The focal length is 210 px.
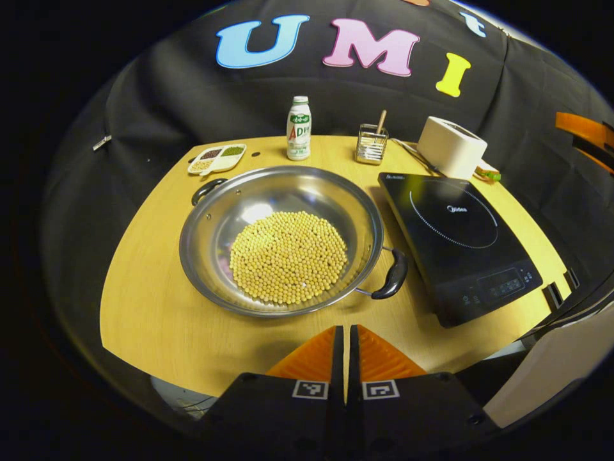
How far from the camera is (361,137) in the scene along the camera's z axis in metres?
0.50

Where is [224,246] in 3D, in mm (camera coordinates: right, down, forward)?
(-126, 27, 294)

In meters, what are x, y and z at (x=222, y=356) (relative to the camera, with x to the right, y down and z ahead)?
(-0.115, 0.172, 0.193)

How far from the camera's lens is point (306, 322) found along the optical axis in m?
0.23

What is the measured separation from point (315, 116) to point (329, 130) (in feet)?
0.29

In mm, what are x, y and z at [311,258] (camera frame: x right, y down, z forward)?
(5, 45, 292)

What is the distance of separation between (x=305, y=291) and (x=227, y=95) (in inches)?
30.45

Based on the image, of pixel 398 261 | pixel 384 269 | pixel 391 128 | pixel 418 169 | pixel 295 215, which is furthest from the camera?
pixel 391 128

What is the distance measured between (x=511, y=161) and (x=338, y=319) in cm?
111.6

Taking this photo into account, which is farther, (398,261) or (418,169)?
(418,169)

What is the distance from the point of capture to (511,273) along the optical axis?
0.20m

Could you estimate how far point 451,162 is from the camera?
1.429 feet

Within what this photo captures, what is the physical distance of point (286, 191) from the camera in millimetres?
358

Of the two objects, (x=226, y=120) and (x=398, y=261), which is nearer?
(x=398, y=261)

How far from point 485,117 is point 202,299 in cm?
135.3

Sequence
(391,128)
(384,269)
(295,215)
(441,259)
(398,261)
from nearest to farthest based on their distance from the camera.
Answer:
(398,261)
(441,259)
(384,269)
(295,215)
(391,128)

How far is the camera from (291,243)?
311 mm

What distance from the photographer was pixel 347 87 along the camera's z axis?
585 mm

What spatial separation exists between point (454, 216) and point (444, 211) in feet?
0.07

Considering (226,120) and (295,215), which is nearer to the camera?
(295,215)

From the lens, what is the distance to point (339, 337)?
0.373ft

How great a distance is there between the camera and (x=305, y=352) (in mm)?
98

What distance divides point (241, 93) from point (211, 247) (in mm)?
669
